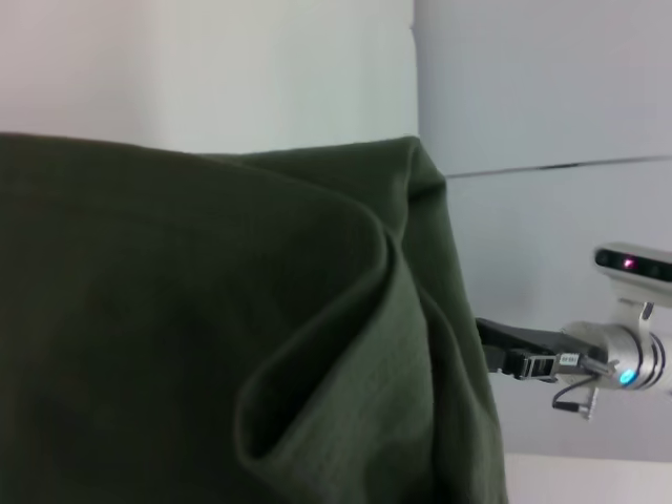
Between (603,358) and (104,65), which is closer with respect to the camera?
(104,65)

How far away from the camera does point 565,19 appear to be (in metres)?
0.823

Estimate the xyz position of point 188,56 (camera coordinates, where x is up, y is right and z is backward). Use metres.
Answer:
(0.113, -0.079, -0.364)

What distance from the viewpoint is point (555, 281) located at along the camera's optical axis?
0.840 metres

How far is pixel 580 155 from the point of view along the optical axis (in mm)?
820

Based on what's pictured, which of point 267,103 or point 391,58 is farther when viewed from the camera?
point 391,58

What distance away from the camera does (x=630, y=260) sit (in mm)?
564

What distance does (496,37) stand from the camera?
85.7cm

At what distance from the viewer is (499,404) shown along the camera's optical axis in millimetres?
861

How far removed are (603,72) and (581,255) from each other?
0.230 meters

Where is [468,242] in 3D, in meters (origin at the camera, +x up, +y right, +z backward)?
(0.019, 0.193, -0.879)

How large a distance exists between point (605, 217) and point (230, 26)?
1.917 feet

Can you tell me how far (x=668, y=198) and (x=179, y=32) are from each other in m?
0.657

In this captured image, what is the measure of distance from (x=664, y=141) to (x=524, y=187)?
0.554ft

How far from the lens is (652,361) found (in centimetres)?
55.2

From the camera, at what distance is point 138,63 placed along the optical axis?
1.055ft

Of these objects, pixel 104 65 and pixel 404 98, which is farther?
pixel 404 98
